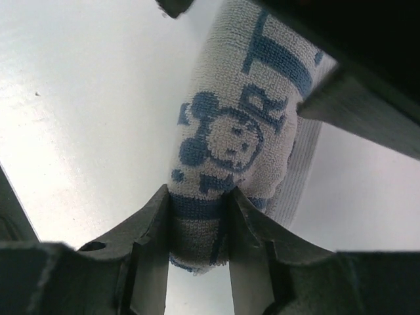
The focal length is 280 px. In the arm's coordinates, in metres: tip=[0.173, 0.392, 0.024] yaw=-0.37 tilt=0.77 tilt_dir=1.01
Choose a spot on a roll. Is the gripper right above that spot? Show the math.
Roll: at (231, 131)
Where the gripper would land: (200, 189)
Gap right in the image ≈ 0.007 m
Gap up in the image ≈ 0.032 m
Image right, in the arm's axes = (cos(yaw), sin(yaw)) = (cos(-0.37), sin(-0.37)) = (0.932, -0.362)
Image up, in the arm's axes = (-sin(yaw), cos(yaw)) = (0.362, 0.932)
Move = gap right × image right + gap up × image up = 0.007 × (0.932, -0.362) + 0.032 × (0.362, 0.932) = (0.018, 0.027) m
Target = tip + move = (0.173, 0.392) + (0.018, 0.027) = (0.191, 0.419) m
Length of the move = √(0.018² + 0.027²) = 0.032 m
Lined up (within 0.02 m)? 0.032 ≥ 0.02, so no
